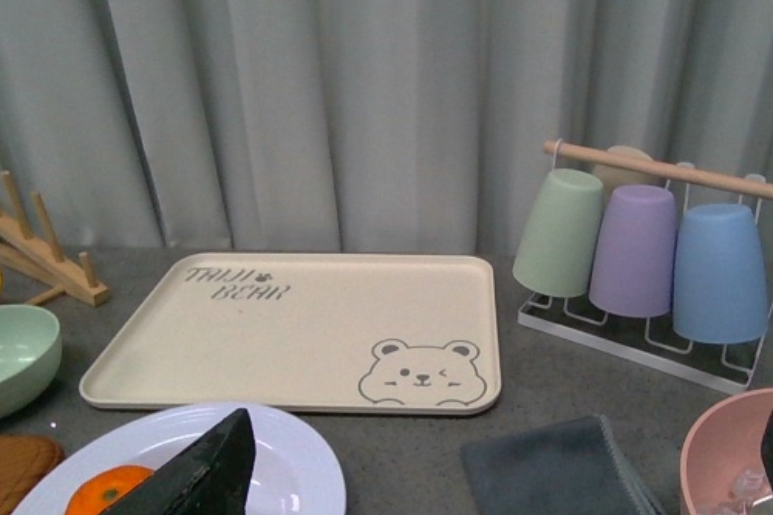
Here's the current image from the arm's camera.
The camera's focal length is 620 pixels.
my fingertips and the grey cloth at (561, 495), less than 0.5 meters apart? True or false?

true

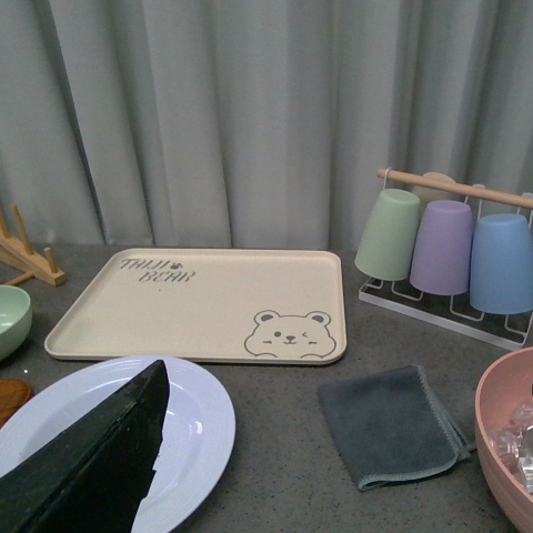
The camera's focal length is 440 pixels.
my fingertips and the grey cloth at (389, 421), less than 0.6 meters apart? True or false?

true

